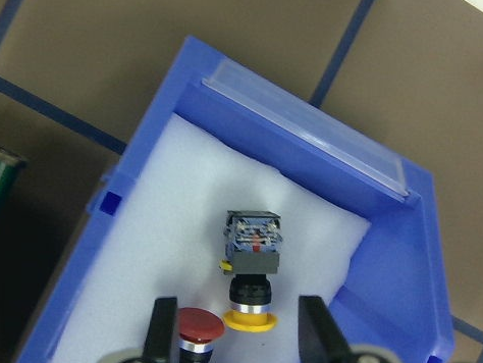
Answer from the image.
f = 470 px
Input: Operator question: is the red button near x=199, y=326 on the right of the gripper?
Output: Nope
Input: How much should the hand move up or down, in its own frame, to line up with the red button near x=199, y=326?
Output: Down 80 millimetres
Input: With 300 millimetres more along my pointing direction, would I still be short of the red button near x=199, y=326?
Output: Nope
